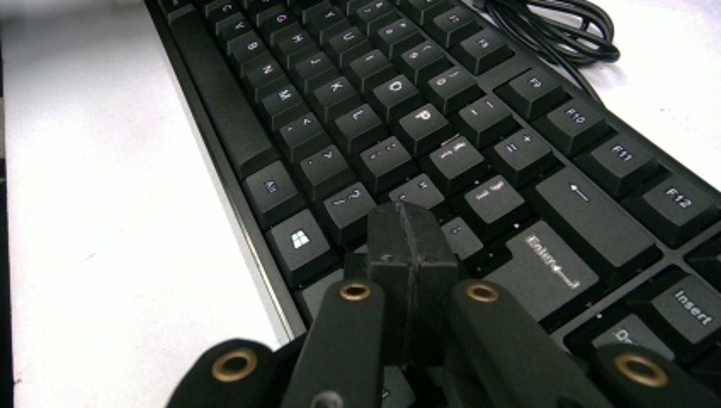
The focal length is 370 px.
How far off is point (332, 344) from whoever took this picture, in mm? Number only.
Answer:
56
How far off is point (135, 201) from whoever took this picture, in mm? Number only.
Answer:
156
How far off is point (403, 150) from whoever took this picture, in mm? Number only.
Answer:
127
